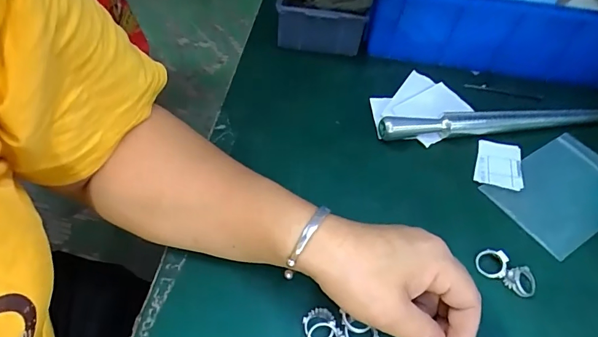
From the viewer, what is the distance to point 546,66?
421mm

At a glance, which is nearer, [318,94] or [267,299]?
[267,299]

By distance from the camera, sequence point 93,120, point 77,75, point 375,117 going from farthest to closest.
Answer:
point 375,117, point 93,120, point 77,75

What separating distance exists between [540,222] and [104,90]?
0.341 metres

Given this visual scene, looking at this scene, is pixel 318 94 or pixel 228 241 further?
pixel 318 94

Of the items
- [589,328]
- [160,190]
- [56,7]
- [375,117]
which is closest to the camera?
[56,7]

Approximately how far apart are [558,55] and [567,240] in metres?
0.184

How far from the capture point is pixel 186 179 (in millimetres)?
280

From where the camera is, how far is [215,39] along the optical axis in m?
2.582

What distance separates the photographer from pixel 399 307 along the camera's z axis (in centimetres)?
24.3

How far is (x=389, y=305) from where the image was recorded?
0.781 ft

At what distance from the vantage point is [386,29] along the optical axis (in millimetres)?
438

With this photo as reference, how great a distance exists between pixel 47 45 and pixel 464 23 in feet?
1.219

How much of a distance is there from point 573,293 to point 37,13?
0.382m

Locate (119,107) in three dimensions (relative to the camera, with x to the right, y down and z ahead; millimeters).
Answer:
(-116, -39, 257)

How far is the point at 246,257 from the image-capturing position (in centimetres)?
28.8

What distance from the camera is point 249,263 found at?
0.299 meters

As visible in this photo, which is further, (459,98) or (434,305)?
(459,98)

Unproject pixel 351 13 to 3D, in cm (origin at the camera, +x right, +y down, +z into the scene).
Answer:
(5.3, -15.9, 43.0)

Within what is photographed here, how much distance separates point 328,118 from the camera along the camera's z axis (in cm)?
40.1

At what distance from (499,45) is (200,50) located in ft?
6.664

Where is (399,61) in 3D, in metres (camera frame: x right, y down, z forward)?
(0.108, -0.116, 0.457)

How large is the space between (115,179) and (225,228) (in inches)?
3.30
